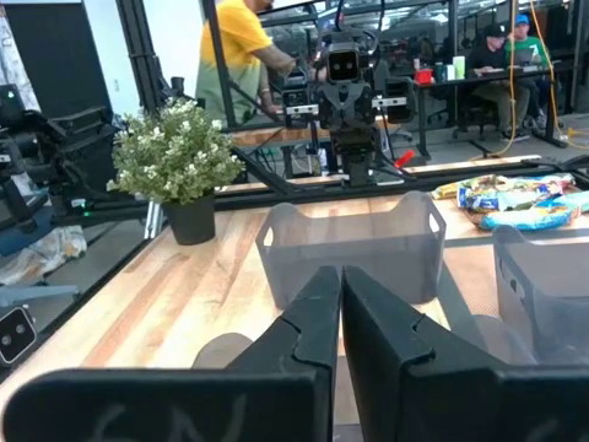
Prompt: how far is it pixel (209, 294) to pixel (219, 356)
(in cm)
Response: 13

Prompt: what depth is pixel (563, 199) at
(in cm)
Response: 56

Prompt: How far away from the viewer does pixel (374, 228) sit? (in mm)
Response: 517

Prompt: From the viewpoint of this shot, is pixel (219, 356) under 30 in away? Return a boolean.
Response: true

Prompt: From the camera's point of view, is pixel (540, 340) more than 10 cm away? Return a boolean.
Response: true

